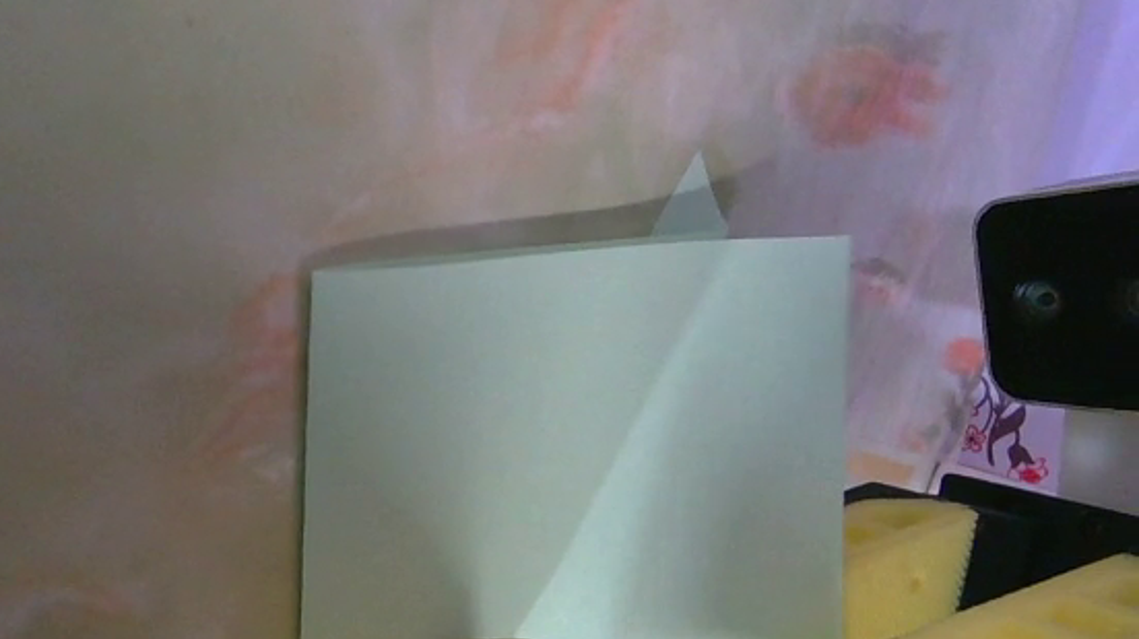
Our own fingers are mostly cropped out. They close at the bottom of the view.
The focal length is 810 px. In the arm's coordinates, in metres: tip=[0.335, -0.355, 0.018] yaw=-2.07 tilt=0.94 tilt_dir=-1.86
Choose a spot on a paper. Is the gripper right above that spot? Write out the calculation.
Paper: at (576, 448)
Where the gripper would land: (488, 627)
Gap right in the picture ≈ 0.015 m
Gap up in the picture ≈ 0.018 m
Picture right, in the arm's axes = (cos(yaw), sin(yaw)) = (cos(-2.07), sin(-2.07)) = (-0.479, -0.878)
Picture up, in the arm's axes = (-sin(yaw), cos(yaw)) = (0.878, -0.479)
Move = gap right × picture right + gap up × picture up = 0.015 × (-0.479, -0.878) + 0.018 × (0.878, -0.479) = (0.009, -0.022) m
Target = tip + move = (0.335, -0.355) + (0.009, -0.022) = (0.344, -0.377) m
Length of the move = √(0.009² + (-0.022)²) = 0.024 m
Lined up (within 0.02 m)? 0.024 ≥ 0.02, so no
